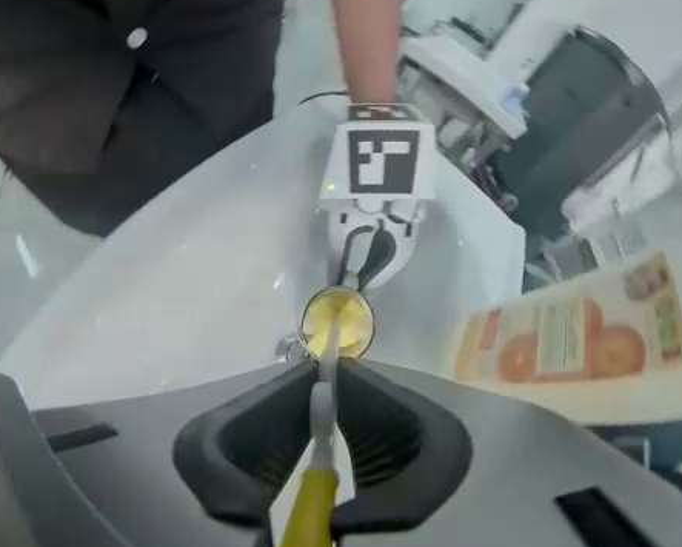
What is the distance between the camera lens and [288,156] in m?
0.250

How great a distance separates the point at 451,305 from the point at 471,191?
208 millimetres

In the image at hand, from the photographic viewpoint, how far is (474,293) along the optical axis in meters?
0.283

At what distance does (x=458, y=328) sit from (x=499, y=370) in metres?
0.075

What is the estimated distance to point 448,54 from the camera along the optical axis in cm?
57.2

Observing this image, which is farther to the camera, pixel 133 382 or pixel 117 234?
pixel 133 382

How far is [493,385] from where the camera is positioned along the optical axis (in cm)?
16.8

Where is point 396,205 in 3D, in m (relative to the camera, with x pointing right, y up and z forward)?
(0.050, 0.060, 0.200)

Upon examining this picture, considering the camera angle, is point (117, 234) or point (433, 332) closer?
point (117, 234)

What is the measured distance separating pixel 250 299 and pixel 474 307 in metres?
0.292

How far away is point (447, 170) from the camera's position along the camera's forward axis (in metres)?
0.335

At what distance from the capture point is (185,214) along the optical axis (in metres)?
0.199

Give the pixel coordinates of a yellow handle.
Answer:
(302,532)

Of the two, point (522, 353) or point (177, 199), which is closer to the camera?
point (522, 353)

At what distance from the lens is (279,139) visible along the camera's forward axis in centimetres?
24.3

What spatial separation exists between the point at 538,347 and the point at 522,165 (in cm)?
129.4

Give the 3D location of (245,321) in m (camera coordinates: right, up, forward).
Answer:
(-0.127, -0.066, 0.297)

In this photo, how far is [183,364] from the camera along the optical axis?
9.86 inches
